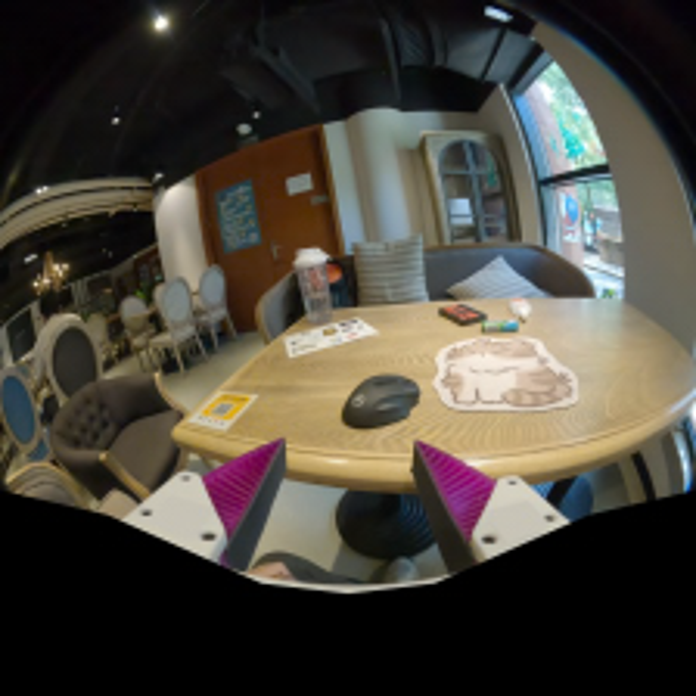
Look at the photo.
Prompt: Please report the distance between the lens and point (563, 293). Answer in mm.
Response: Maybe 1184 millimeters.

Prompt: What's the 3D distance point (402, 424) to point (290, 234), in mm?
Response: Best guess: 3219 millimeters.

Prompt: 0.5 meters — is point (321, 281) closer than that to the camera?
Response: Nope

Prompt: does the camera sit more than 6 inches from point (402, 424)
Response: Yep

